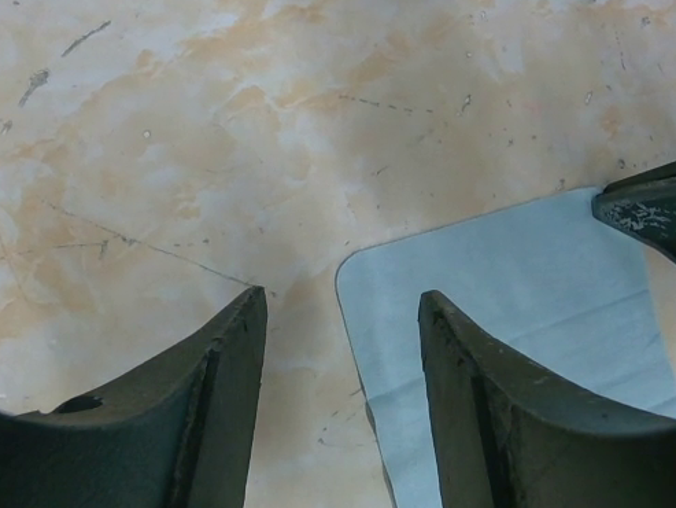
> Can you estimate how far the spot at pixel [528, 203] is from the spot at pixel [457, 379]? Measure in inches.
Roughly 5.3 inches in a straight line.
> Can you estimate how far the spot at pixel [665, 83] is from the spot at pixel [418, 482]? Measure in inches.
Roughly 8.2 inches in a straight line.
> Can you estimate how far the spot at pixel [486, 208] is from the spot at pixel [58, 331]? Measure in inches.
Roughly 6.2 inches in a straight line.
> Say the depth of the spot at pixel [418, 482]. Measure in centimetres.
Somewhere near 19.6 centimetres.
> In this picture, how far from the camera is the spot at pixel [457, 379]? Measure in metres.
It's roughly 0.101 metres from the lens.
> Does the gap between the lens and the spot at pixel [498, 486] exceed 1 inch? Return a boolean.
True
